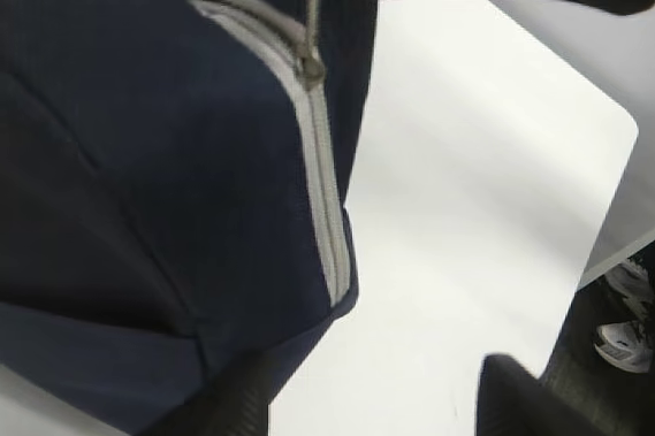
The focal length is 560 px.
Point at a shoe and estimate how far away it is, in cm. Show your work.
Location: (623, 345)
Opposite edges: (623, 322), (623, 369)
Span in the image = 369 - 322 = 47 px
Actual span ≈ 8.7 cm
Distance from the camera = focal length * actual span / span in the image = 560 * 8.7 / 47 = 103.7 cm
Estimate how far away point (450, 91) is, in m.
0.482
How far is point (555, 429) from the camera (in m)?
0.091
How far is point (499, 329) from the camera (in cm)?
38.5
